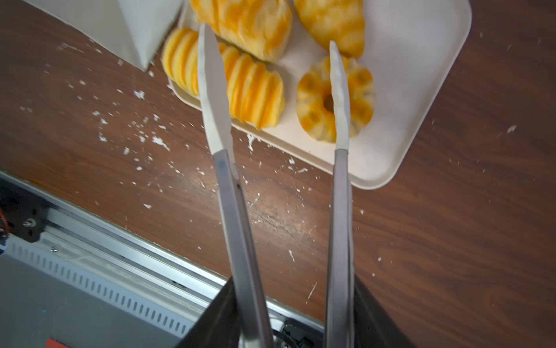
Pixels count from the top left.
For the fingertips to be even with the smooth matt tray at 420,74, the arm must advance 22.0cm.
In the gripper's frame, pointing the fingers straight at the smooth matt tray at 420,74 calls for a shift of 17.2cm right and 8.3cm up.
